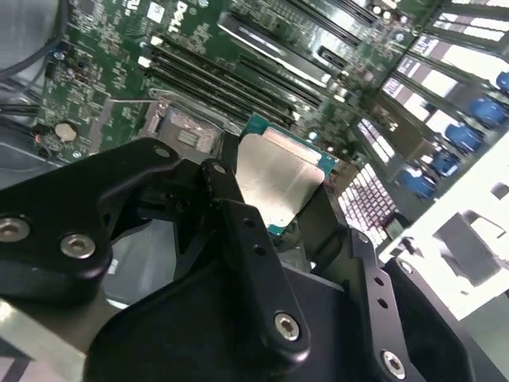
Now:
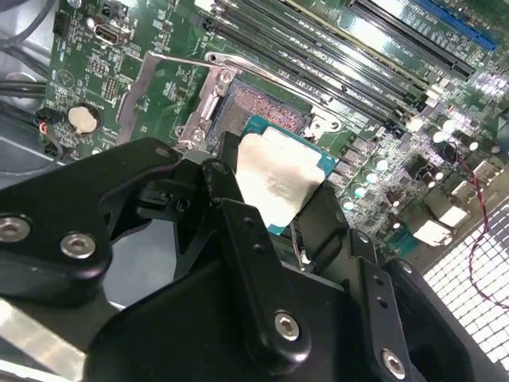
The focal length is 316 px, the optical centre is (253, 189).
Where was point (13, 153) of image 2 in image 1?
[16, 155]
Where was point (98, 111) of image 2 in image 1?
[76, 126]
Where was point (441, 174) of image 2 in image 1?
hidden
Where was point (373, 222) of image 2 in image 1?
hidden
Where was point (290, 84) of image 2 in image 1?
[207, 109]
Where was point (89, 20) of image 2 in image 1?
[69, 69]
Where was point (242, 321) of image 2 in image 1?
on the gripper
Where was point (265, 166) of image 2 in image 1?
moved
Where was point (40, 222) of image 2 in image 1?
on the gripper
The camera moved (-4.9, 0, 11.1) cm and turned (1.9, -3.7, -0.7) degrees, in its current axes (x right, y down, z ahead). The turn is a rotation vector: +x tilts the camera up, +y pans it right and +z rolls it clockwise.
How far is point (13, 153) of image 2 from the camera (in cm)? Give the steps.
Match in image 1: (16, 155)
Lens distortion: small
Without the rotation = (16, 155) rotated by (-1.9, 3.7, 0.7) degrees = (47, 164)
Shift in x = 47 - 13 = 34 px
Pixels from centre = 47 - 253 = -206 px
Depth = (focal length * move right - pixels from centre * move ahead) / shift = (316 * (-4.9) - (-206) * 11.1) / 34 = (-1548.4 - (-2286.6)) / 34 = 738.2 / 34 = 21.7 cm
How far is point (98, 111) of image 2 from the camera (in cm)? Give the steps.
Match in image 1: (76, 126)
Lens distortion: small
Without the rotation = (76, 126) rotated by (-1.9, 3.7, 0.7) degrees = (104, 137)
Shift in y = 137 - 111 = 26 px
Pixels from centre = 137 - 189 = -52 px
Depth = (focal length * move down - pixels from centre * move ahead) / shift = (316 * 0 - (-52) * 11.1) / 26 = (0 - (-577.2)) / 26 = 577.2 / 26 = 22.2 cm
